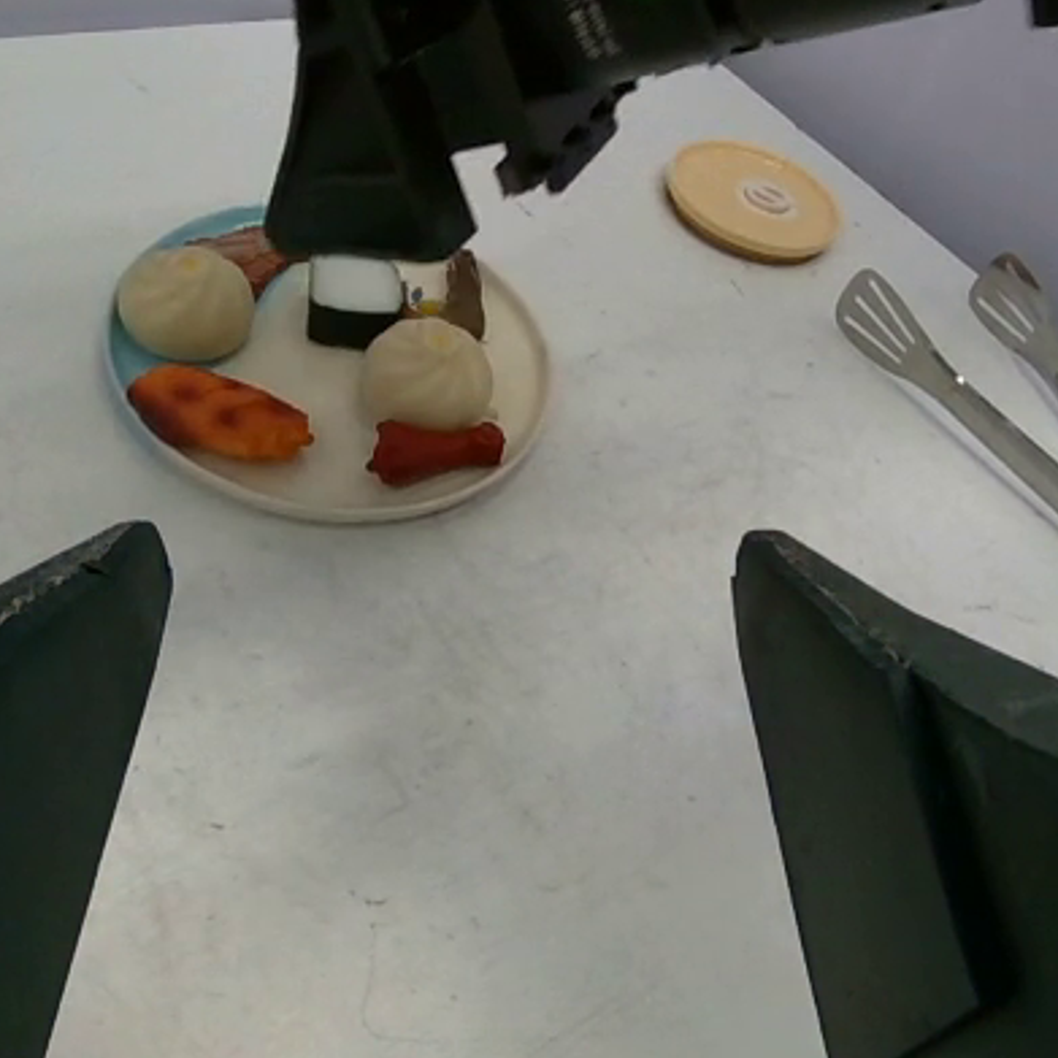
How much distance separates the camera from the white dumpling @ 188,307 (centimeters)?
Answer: 45.7 centimeters.
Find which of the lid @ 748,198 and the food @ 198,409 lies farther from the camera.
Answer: The lid.
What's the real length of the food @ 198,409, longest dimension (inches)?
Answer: 2.9 inches.
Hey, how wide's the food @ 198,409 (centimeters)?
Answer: 3.1 centimeters.
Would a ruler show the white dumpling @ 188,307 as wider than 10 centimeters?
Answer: No.
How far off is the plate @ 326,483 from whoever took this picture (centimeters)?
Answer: 44.9 centimeters.
